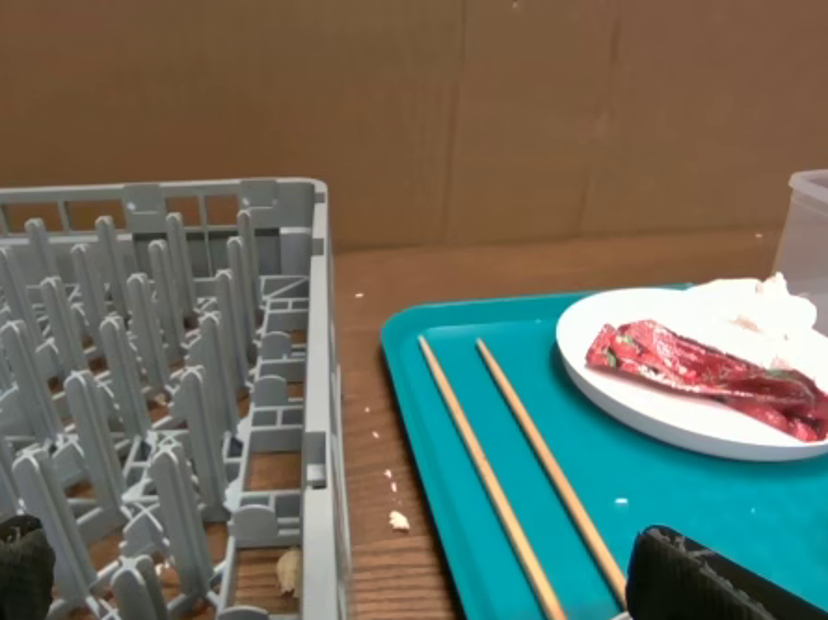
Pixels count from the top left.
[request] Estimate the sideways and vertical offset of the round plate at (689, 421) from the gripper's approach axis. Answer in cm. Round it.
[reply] 21 cm to the right; 13 cm down
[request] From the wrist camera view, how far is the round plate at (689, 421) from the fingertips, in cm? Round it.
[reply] 34 cm
